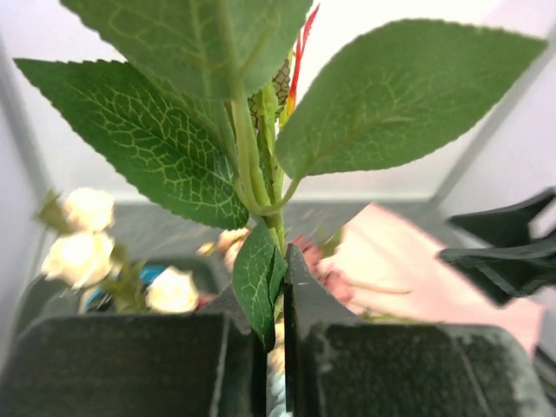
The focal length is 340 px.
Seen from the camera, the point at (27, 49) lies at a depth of 60.6 cm.
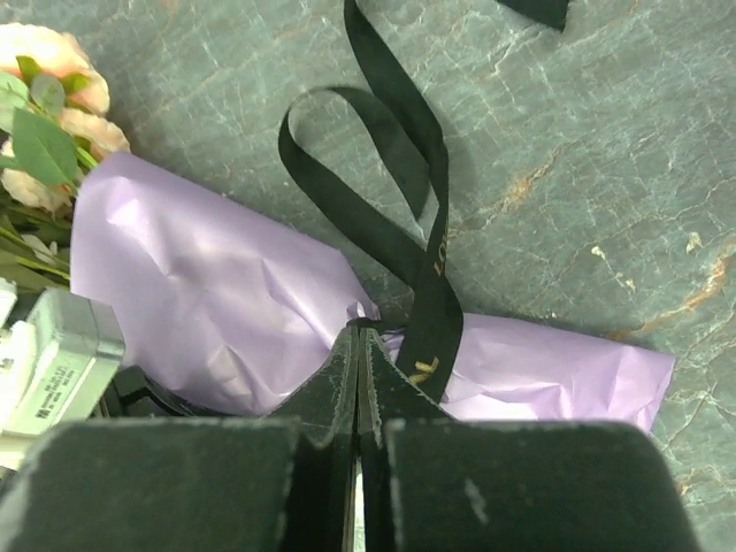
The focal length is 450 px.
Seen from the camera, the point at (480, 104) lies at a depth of 27.0 cm.
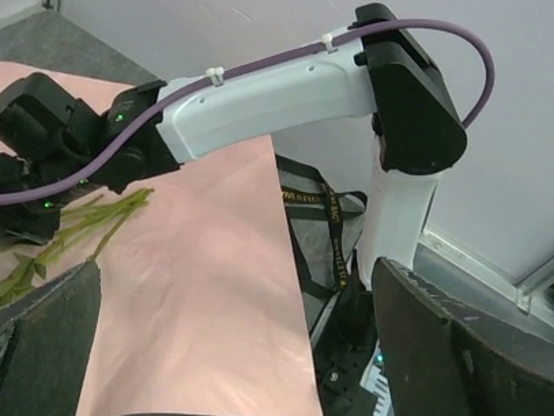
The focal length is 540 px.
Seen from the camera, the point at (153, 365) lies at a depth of 59.5 cm.
